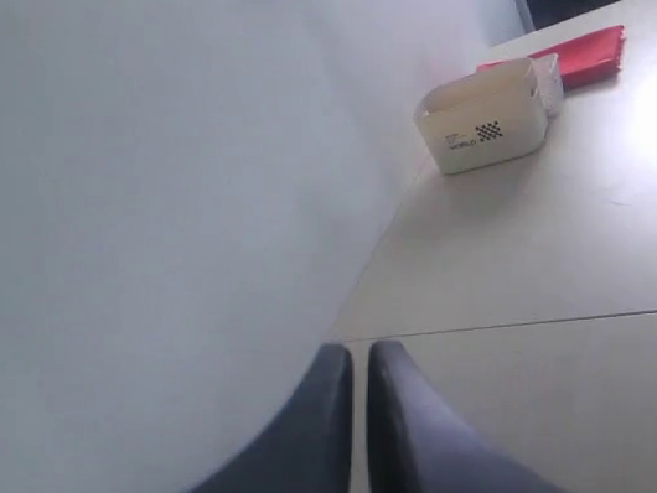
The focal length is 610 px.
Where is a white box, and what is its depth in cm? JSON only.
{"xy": [480, 117], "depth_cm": 121.1}
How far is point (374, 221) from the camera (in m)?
1.18
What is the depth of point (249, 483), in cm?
6.8
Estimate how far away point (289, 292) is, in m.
0.91
